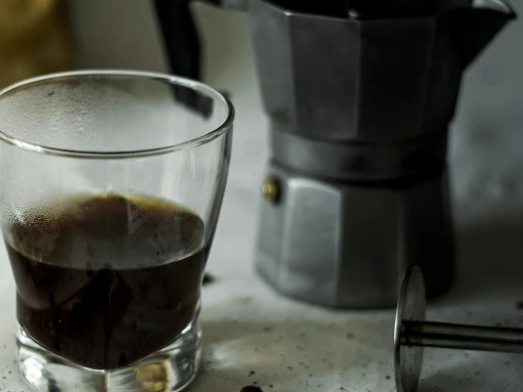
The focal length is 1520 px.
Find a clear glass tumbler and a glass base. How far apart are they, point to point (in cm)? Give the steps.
Clear glass tumbler: at (109, 227), depth ~ 49.8 cm
Glass base: at (111, 383), depth ~ 51.5 cm
Difference in the image plane ~ 5.4 cm
Depth difference = 51.5 - 49.8 = 1.7 cm
Total distance = sqrt(difference in the image plane**2 + depth difference**2) = sqrt(5.4**2 + 1.7**2) = 5.7 cm
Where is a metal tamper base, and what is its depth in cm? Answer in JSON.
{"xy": [400, 340], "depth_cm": 50.3}
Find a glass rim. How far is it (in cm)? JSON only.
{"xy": [110, 154], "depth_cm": 47.7}
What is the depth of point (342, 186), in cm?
58.0
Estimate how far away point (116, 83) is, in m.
0.552
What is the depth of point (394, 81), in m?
0.553
